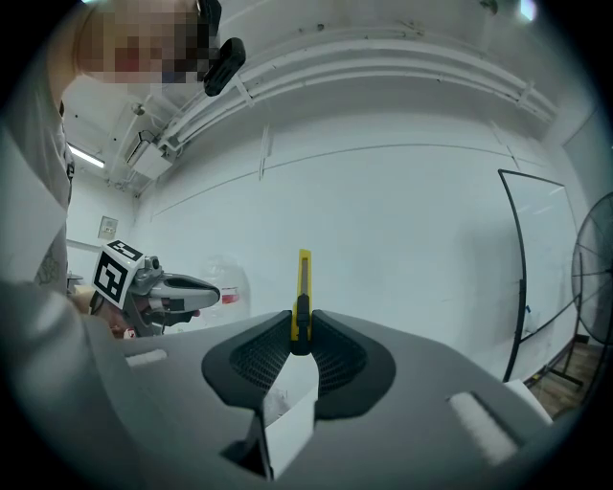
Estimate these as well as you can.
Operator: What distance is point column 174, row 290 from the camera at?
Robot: 16.1 cm
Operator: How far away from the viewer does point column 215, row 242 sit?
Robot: 118.8 cm
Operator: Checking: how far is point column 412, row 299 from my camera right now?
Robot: 66.2 cm
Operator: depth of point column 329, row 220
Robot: 90.3 cm
